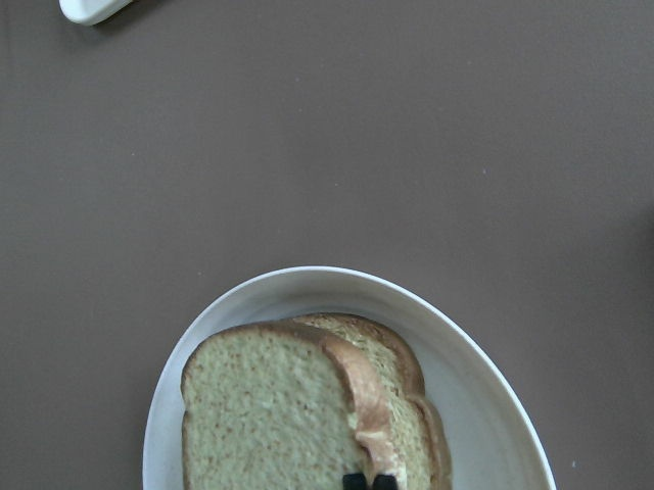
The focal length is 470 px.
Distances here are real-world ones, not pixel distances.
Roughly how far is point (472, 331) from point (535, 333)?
0.025 metres

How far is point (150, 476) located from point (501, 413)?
0.184 meters

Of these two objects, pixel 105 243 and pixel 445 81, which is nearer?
pixel 445 81

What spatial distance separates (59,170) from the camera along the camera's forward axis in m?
0.350

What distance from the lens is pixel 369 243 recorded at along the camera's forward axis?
23.2 cm

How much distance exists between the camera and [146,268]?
300 millimetres

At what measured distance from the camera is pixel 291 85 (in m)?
0.260

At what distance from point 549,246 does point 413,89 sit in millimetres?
96

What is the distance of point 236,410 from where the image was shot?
0.200m

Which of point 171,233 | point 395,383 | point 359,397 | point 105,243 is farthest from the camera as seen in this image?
point 105,243

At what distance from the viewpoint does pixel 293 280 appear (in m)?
0.226

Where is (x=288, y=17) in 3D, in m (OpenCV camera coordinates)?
(-0.022, -0.127, 0.265)

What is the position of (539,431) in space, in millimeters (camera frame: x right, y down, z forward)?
(86, 76, 192)

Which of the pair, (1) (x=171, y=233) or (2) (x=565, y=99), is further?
(1) (x=171, y=233)

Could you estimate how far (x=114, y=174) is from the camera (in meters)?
0.321

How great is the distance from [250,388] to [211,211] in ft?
0.398

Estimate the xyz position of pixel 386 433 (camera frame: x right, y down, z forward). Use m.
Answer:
(0.020, 0.065, 0.163)

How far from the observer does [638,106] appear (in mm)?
185

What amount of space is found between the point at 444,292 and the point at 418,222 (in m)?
0.035

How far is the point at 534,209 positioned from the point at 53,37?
376mm

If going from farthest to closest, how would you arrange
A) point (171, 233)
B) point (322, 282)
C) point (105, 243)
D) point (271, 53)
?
point (105, 243) > point (171, 233) > point (271, 53) > point (322, 282)

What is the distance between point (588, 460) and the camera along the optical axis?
18.3cm

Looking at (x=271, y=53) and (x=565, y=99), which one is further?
(x=271, y=53)
